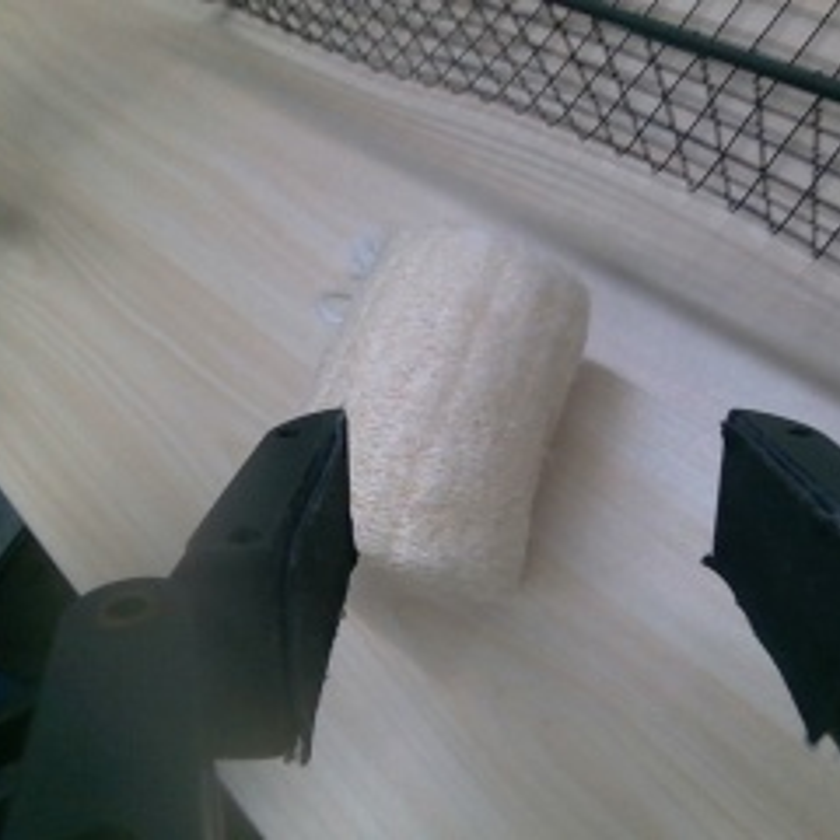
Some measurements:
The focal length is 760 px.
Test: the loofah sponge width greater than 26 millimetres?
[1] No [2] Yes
2
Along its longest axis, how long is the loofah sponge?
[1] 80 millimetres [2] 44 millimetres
1
